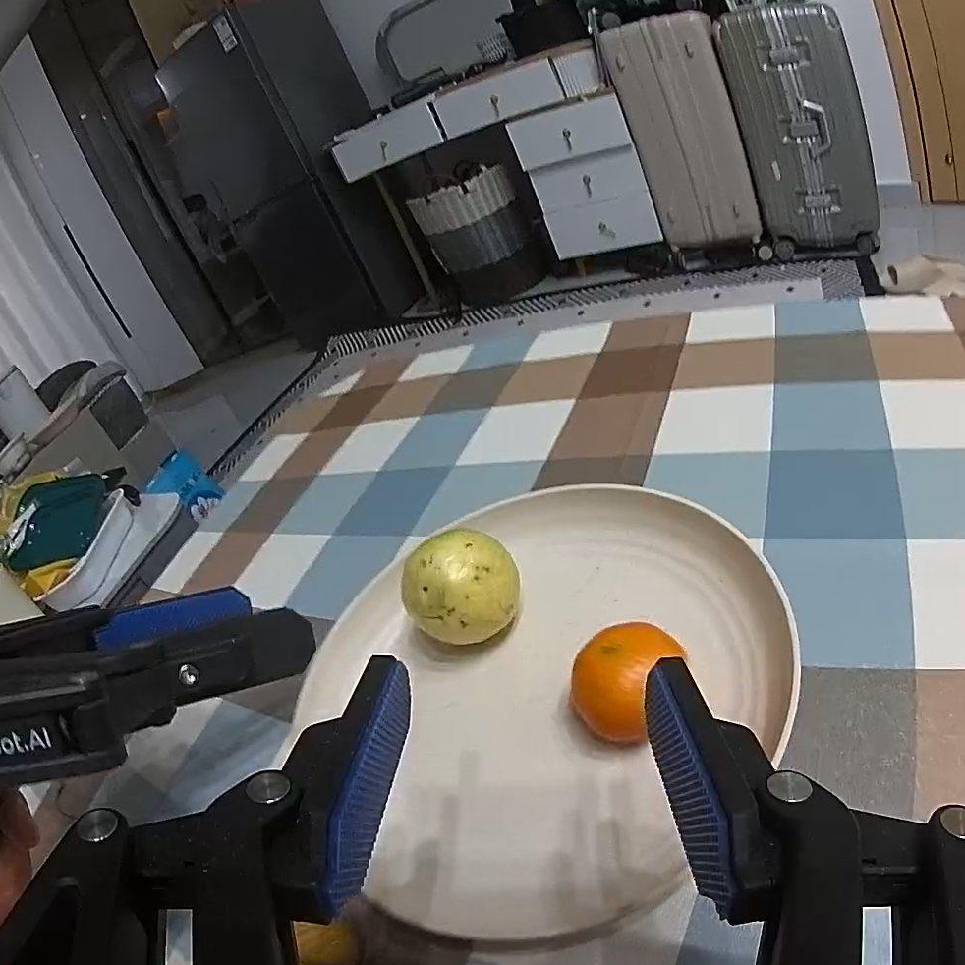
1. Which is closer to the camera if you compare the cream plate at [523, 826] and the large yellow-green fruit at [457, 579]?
The cream plate
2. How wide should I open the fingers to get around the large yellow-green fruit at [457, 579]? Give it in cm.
4.9 cm
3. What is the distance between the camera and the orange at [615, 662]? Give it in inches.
7.5 in
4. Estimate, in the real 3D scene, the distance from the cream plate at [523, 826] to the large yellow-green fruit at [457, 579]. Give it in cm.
9.9 cm
